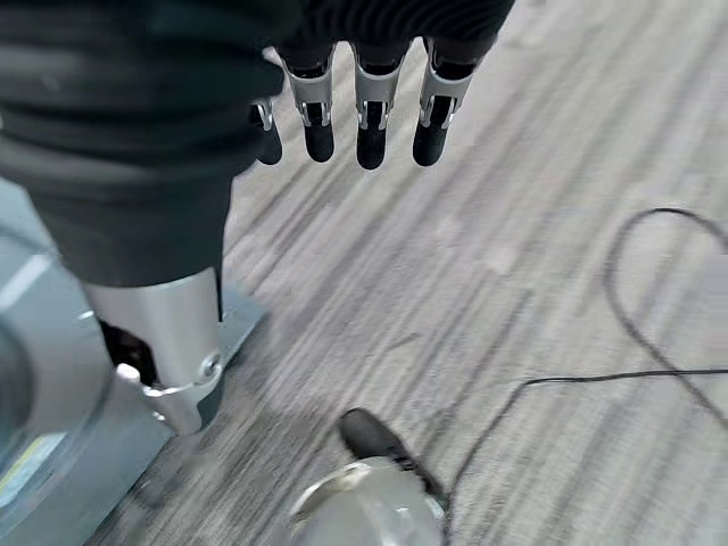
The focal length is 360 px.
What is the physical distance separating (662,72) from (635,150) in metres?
0.222

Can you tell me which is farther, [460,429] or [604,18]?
[604,18]

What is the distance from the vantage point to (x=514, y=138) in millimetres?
712

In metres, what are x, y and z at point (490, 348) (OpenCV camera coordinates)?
(0.227, 0.092, 0.567)

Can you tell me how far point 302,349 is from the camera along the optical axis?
610 mm

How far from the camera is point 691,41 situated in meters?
0.735

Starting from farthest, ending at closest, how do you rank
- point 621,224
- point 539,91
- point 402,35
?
point 539,91 → point 621,224 → point 402,35

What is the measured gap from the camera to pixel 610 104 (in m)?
0.707

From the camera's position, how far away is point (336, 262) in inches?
26.12

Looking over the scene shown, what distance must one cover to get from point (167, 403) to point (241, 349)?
57.5 cm

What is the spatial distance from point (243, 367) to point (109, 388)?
0.243 meters

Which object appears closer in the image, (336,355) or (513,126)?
(336,355)

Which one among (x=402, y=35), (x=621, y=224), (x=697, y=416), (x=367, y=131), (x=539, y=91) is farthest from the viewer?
(x=539, y=91)

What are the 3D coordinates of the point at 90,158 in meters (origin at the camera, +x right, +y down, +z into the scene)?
(-0.032, -0.016, 0.045)

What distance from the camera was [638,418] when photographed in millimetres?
510

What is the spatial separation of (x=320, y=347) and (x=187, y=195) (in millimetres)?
565

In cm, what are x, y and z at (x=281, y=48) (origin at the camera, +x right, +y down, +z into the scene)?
(-1.5, -5.6, 8.3)

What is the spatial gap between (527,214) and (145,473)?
774mm

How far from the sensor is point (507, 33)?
0.836 m

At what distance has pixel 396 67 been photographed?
13.6 cm

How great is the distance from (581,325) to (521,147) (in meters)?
0.362

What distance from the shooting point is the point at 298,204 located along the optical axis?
730 millimetres

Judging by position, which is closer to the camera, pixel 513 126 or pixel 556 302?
pixel 556 302
